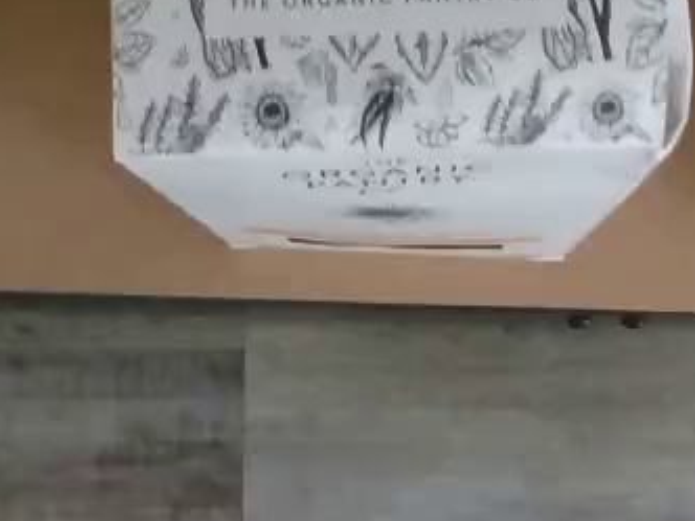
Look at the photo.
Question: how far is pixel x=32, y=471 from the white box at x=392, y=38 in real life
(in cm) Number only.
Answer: 32.1

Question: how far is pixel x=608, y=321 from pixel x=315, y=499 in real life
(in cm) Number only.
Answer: 14.1

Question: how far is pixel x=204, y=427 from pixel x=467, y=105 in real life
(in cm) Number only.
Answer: 28.6

